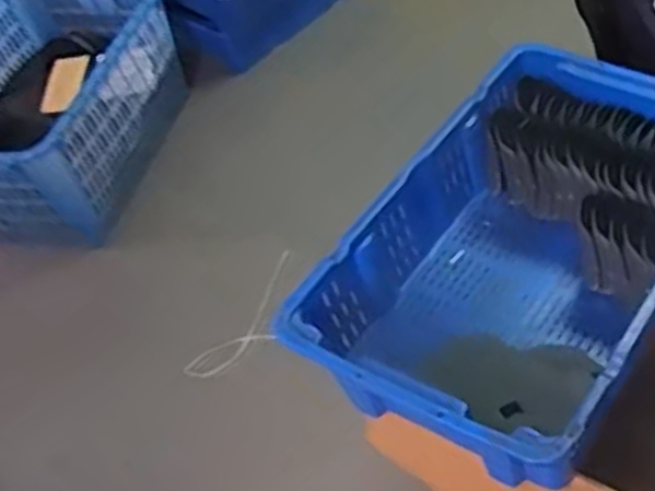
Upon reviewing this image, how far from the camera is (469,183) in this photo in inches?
55.75

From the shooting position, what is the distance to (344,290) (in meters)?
1.278

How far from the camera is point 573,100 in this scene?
137.5cm

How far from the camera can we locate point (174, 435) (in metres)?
2.323

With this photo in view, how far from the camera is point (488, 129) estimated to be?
1.373m

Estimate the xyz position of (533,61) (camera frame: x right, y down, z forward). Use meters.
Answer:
(0.336, -0.302, 1.388)

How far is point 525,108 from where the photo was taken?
137.6 centimetres

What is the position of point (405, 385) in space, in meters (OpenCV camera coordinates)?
(0.096, 0.169, 1.046)

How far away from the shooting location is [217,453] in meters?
2.282

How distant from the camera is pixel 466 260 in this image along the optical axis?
1383 mm

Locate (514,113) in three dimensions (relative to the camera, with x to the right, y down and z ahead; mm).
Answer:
(300, -214, 1368)

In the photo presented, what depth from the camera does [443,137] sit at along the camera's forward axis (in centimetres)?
133.2

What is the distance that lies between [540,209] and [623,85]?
0.796ft
